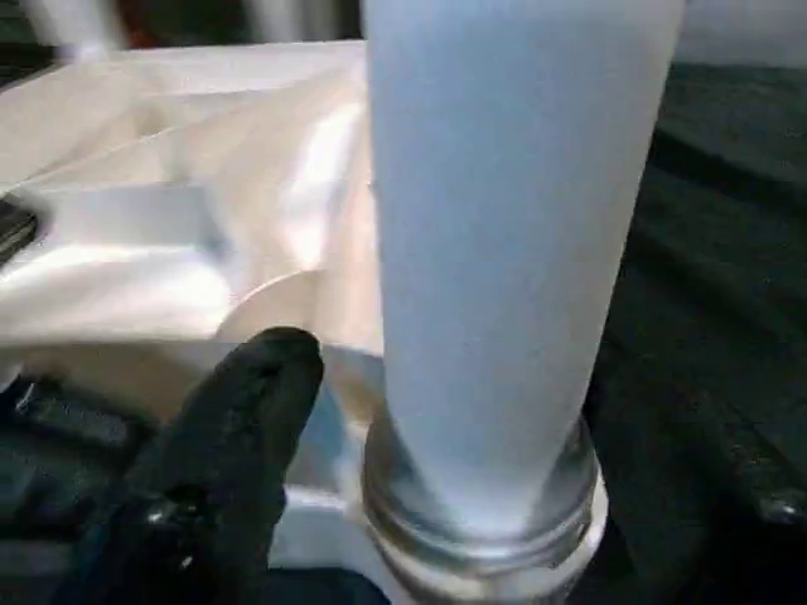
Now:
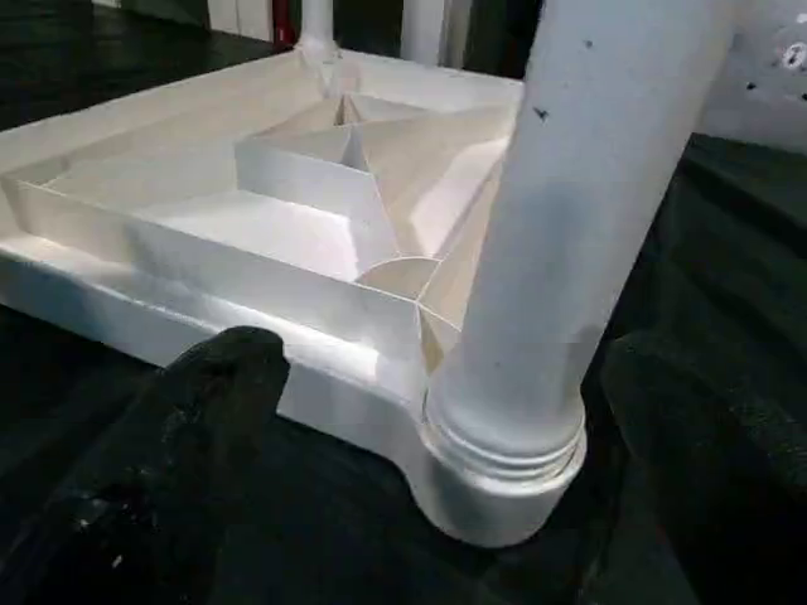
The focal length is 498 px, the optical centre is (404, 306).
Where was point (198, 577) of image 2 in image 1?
on the gripper
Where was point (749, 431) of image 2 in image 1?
on the gripper
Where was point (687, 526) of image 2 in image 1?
on the gripper
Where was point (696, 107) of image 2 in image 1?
moved
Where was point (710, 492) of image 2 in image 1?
on the gripper
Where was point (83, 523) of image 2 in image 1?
on the gripper
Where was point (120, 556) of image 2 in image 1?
on the gripper
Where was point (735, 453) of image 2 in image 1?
on the gripper
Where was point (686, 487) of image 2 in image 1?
on the gripper
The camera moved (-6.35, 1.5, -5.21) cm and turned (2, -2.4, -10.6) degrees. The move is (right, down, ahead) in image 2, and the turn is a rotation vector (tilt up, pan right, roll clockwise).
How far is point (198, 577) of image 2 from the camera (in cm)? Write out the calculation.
In image 1: it moves with the camera, so can't triangulate
Depth ≈ 6.9 cm
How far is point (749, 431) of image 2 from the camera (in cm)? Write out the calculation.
In image 1: it moves with the camera, so can't triangulate
Depth ≈ 6.8 cm
